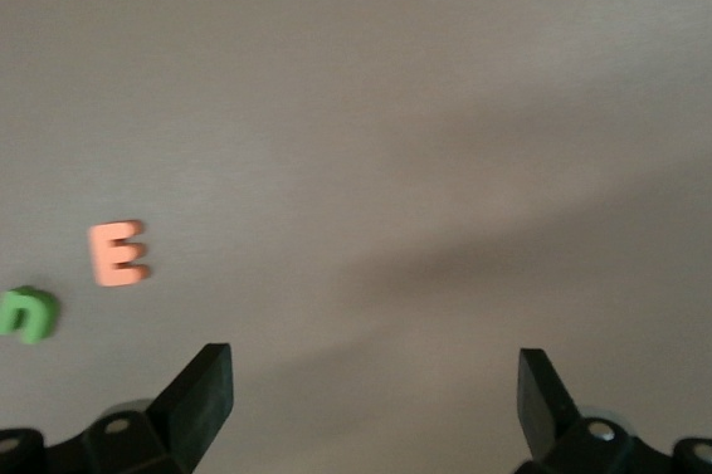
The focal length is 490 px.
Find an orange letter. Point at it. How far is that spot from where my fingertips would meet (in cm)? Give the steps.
Where the fingertips would meet: at (375, 371), depth ≈ 16.4 cm
Orange letter: at (113, 254), depth ≈ 24.2 cm
Ahead = object depth − fingertip depth = 24.2 − 16.4 = 7.8 cm
Right of the fingertips ≈ -13.6 cm
Down from the fingertips ≈ -2.9 cm
Total distance = √(ahead² + right² + down²) = √(7.8² + (-13.6)² + (-2.9)²) = 15.9 cm
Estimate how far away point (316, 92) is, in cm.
24.5
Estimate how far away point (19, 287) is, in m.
0.25
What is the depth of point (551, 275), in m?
0.25
